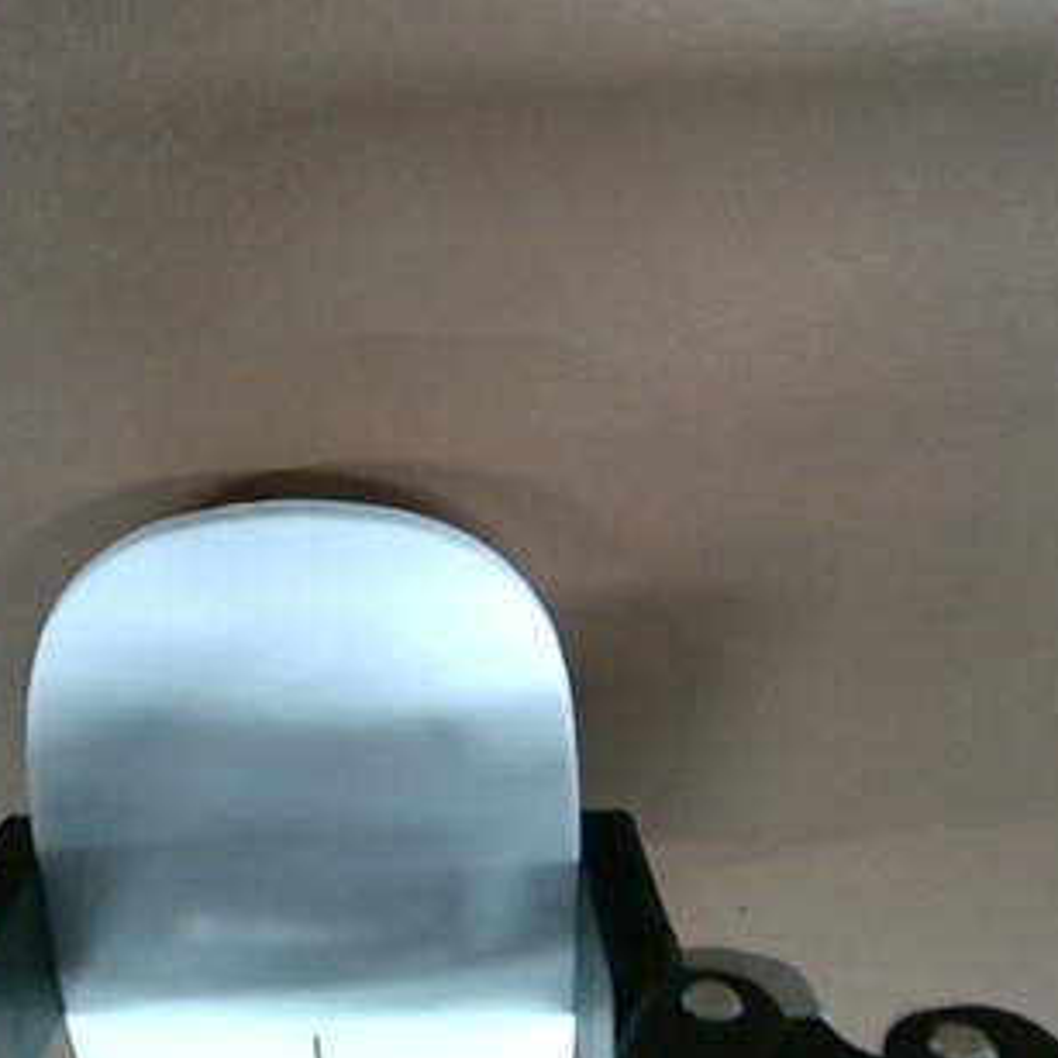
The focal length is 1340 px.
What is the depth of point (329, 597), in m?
0.137
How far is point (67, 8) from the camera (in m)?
0.118
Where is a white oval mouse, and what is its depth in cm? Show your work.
Location: (304, 718)
Edges: (36, 840), (577, 840)
Span in pixels = 577 − 36 = 541 px
Physical span ≈ 5.9 cm
Distance from the camera = focal length × physical span / span in pixels = 1340 × 5.9 / 541 = 14.6 cm
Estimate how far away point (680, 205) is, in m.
0.127
